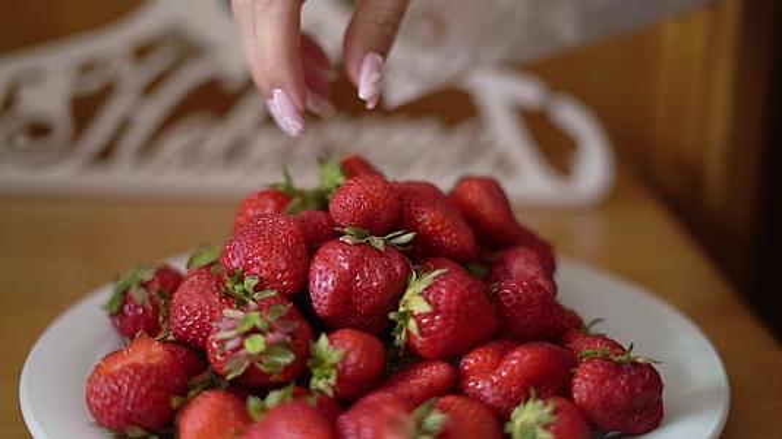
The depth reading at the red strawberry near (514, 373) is 511 mm.
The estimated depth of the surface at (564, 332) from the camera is 553 mm.
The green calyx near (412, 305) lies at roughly 519 mm from the camera.
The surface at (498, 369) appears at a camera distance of 515 mm.
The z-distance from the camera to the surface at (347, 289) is 522 mm.
